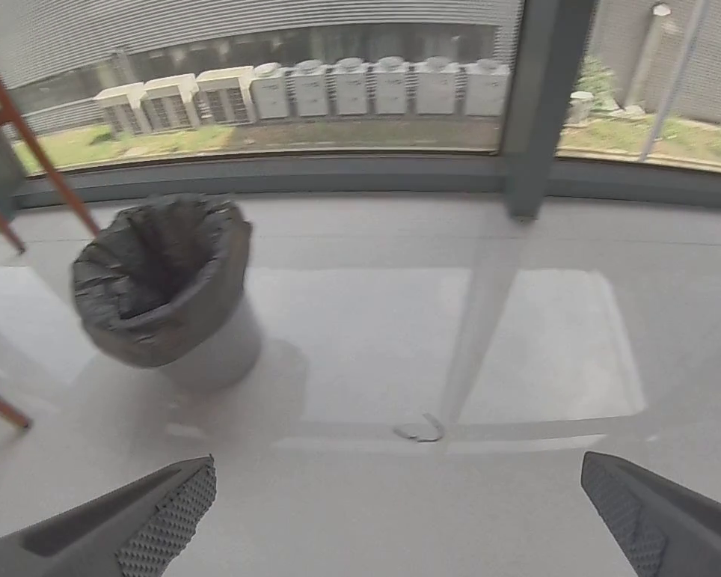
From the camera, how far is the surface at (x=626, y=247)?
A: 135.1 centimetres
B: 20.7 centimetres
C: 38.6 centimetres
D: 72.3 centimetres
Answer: D
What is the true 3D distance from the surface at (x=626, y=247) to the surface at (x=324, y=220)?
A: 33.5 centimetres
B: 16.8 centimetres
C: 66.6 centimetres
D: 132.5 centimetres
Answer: C
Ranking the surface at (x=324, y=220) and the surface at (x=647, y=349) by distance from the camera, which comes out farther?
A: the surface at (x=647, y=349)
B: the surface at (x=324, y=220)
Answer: B
